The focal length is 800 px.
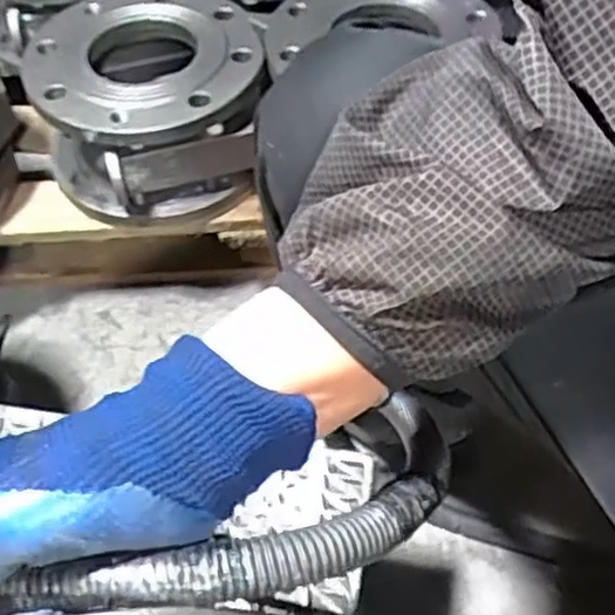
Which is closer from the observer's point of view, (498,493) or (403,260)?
(403,260)

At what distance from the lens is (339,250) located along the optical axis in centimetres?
29.4

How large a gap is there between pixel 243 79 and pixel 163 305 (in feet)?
0.905

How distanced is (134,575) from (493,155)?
7.58 inches

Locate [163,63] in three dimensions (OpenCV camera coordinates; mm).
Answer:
(-149, -251, 826)

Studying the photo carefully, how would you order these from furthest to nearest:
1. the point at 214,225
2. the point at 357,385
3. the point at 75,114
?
the point at 214,225, the point at 75,114, the point at 357,385

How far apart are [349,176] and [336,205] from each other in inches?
1.09

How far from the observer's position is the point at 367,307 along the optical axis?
275mm

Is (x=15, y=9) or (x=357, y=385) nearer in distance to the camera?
(x=357, y=385)

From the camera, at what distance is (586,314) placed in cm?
34.9

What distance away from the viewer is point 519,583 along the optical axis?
26.88 inches

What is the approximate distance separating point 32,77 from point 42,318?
26.8cm

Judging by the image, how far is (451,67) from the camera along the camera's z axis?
0.304 m

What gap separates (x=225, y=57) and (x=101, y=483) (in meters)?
0.534

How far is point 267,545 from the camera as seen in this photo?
28.7 centimetres

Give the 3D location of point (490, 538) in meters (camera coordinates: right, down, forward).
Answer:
(0.159, 0.201, 0.706)

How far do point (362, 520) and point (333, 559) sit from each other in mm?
26

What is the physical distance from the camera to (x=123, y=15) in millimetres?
737

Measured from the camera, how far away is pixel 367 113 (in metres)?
0.315

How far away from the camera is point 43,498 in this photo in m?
0.256

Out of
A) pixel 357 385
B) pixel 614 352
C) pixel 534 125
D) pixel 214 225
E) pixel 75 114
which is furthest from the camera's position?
pixel 214 225

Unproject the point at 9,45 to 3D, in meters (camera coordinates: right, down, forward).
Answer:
(-0.323, -0.285, 0.863)

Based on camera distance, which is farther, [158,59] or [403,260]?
[158,59]
